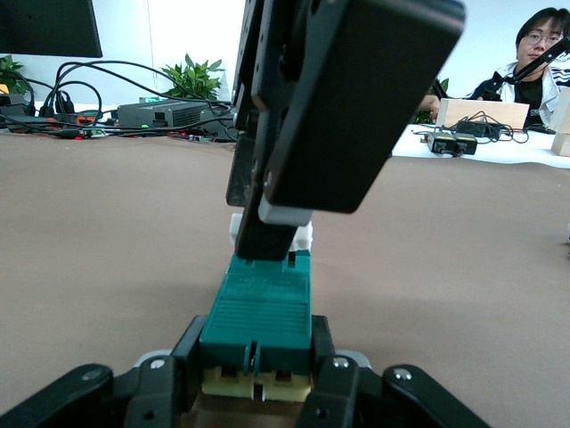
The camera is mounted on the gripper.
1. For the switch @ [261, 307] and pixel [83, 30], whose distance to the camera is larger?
pixel [83, 30]
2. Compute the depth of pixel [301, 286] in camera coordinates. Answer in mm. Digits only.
164
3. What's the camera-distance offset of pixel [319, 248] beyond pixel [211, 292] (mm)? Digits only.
62
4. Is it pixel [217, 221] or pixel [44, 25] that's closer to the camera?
pixel [217, 221]
